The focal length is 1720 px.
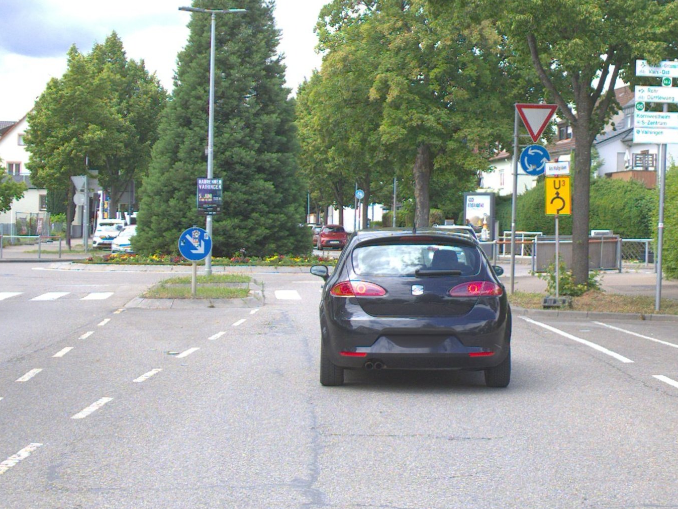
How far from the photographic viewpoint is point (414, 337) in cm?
1457

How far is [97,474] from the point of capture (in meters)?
10.3

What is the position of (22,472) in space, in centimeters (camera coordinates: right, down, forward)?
(-191, 131, 1044)

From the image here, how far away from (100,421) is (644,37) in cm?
1669

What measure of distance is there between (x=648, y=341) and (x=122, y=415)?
10254 millimetres

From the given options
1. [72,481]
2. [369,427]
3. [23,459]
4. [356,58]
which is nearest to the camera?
[72,481]

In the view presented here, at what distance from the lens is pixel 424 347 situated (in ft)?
47.8

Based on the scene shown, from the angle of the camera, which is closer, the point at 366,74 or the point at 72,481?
the point at 72,481

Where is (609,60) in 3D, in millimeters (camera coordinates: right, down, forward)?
(4277, -3047, 27146)

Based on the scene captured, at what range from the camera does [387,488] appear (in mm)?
10010

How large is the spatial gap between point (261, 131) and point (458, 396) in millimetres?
38949

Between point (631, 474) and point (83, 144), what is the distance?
71152mm

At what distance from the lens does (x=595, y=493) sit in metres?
9.82

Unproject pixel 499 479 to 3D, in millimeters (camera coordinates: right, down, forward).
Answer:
(967, 1343, 10377)

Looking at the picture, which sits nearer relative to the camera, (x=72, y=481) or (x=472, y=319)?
(x=72, y=481)

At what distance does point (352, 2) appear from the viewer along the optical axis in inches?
3140

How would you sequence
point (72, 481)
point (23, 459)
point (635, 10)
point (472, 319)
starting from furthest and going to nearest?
point (635, 10), point (472, 319), point (23, 459), point (72, 481)

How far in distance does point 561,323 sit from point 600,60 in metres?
4.32

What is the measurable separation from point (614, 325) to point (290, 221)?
28.7 meters

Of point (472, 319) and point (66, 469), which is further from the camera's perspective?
point (472, 319)

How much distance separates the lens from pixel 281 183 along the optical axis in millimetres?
53188

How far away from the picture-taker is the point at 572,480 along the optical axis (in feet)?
33.9

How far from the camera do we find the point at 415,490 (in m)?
9.93
